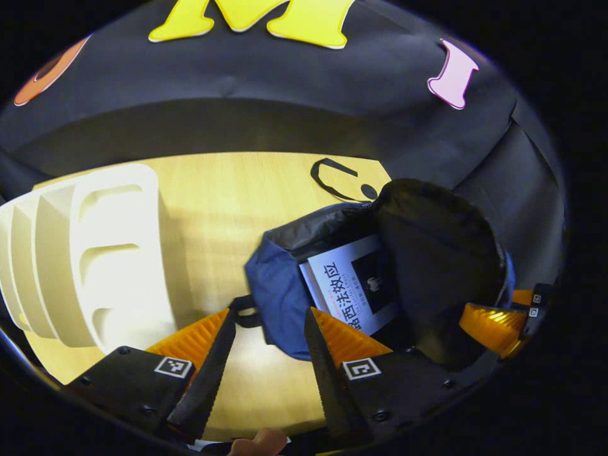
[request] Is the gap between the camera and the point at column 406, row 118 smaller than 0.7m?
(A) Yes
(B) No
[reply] (A) Yes
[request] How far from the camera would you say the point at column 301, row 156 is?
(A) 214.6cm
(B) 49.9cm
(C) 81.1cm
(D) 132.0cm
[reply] (B) 49.9cm
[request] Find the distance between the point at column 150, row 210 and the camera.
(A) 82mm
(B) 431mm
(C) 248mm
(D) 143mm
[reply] (D) 143mm
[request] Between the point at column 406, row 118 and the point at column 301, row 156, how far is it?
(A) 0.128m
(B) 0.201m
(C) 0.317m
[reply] (C) 0.317m
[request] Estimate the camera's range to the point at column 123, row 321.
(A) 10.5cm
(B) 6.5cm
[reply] (A) 10.5cm
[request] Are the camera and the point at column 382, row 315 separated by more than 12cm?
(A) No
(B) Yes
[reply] (B) Yes
